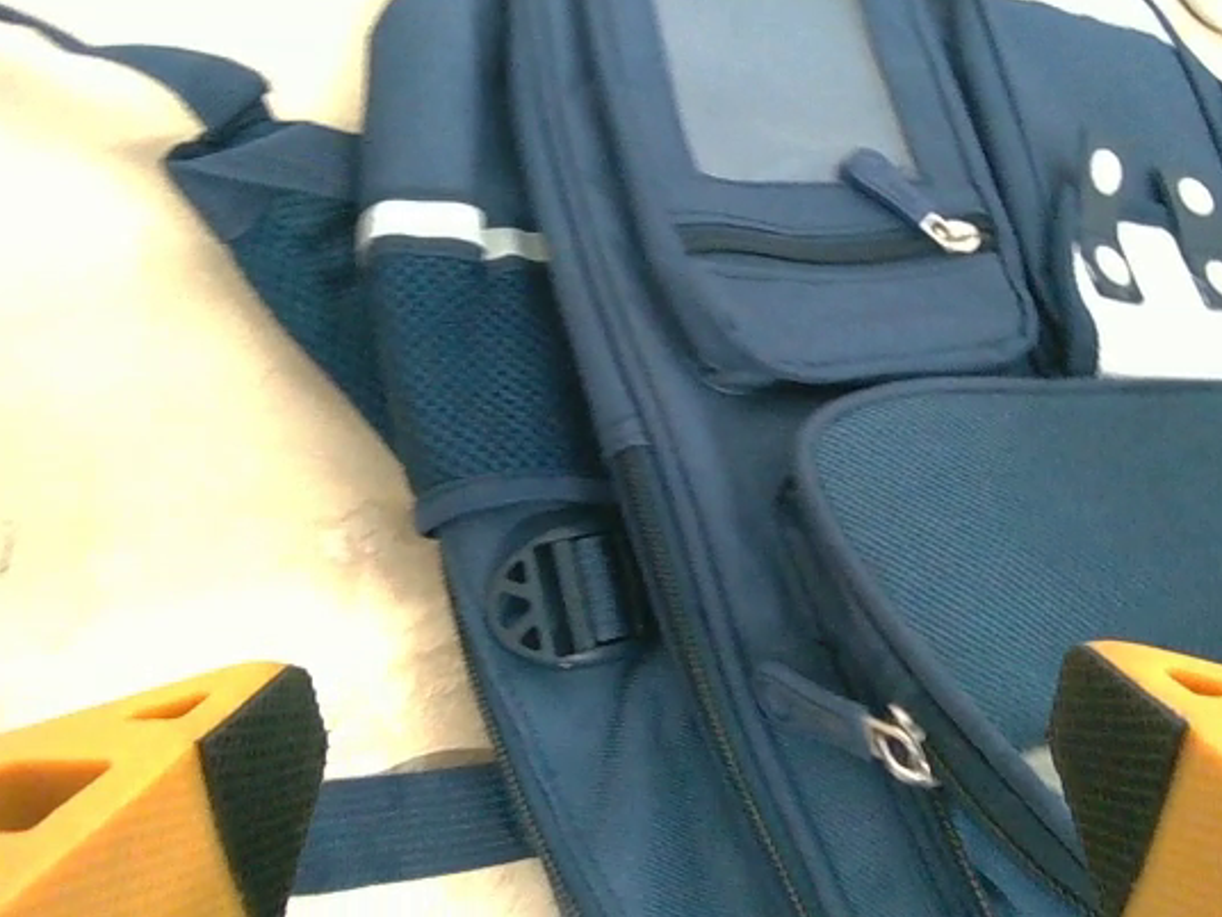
Question: Report the depth value at the zip at pixel column 878, row 247. Measure in centimeters. Format: JSON
Answer: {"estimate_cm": 26.2}

Question: Before I do anything, I need to know how wide the black buckle at pixel column 566, row 598 is. Measure in centimeters. Format: JSON
Answer: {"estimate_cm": 3.6}

Question: Let me know the depth of the pocket at pixel column 824, row 233. Measure in centimeters. Format: JSON
Answer: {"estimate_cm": 25.9}

Question: hey which is further back, the bag or the black buckle at pixel column 566, row 598
Format: JSON
Answer: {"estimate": "bag"}

Question: How far is the black buckle at pixel column 566, row 598 from the zip at pixel column 878, row 247 in centimeters? Format: JSON
Answer: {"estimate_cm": 13.5}

